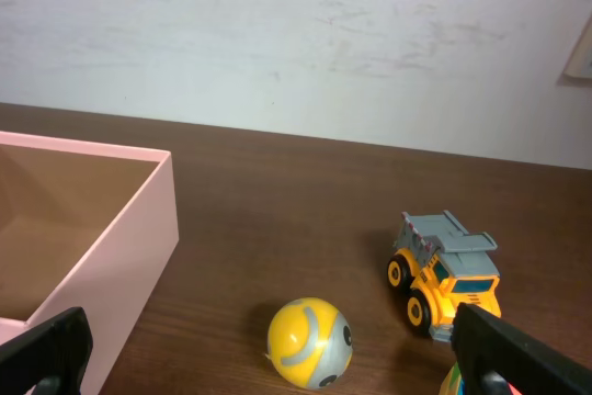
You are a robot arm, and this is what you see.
What is the depth gap between the gripper fingertips and the yellow toy truck, along the approach direction only?
A. 8.1 cm
B. 14.8 cm
C. 27.0 cm
B
Which way is the yellow toy truck from the fingertips, left or right, and how far?
A. right: 13.5 cm
B. left: 13.5 cm
A
